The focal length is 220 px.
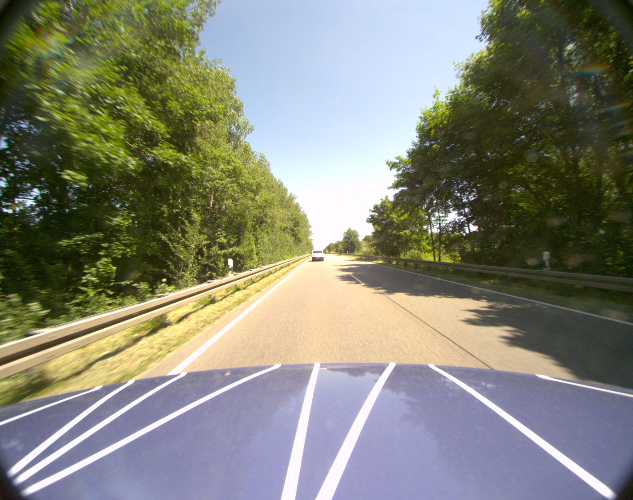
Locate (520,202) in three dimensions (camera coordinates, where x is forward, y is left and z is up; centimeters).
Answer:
(1393, -1272, 315)

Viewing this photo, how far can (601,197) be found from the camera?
334 inches

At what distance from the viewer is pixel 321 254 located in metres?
34.6

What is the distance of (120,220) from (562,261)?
16.1 m

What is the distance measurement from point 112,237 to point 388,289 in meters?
10.5

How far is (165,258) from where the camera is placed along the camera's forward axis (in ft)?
40.7

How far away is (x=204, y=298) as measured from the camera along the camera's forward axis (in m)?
5.44

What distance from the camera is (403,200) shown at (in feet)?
58.9

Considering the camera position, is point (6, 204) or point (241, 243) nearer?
point (6, 204)

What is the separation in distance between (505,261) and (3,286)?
60.8 ft

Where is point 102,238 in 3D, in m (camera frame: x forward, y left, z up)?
(7.21, 6.99, 0.47)

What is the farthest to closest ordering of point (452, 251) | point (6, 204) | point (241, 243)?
point (452, 251)
point (241, 243)
point (6, 204)

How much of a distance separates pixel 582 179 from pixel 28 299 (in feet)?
61.6

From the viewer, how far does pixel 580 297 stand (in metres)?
7.45

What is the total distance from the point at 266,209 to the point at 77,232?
16.2 metres

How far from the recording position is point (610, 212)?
9048 millimetres

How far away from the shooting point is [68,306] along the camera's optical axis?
5.88 m

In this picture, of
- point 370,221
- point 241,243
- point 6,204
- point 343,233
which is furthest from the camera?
point 343,233

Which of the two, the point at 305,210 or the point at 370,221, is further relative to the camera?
the point at 305,210

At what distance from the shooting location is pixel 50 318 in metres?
4.73

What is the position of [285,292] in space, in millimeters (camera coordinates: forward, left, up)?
(8919, 1314, -1616)

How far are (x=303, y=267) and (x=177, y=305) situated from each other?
18207 millimetres
